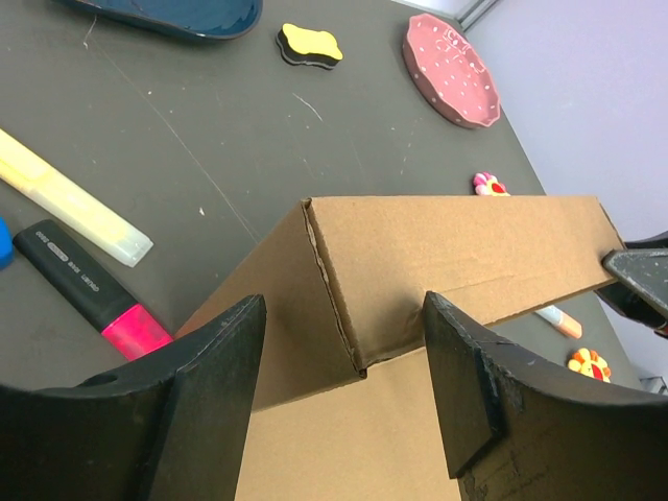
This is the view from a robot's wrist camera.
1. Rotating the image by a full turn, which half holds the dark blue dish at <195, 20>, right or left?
left
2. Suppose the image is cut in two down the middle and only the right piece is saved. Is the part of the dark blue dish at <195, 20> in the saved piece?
no
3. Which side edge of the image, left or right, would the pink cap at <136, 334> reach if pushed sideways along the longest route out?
right
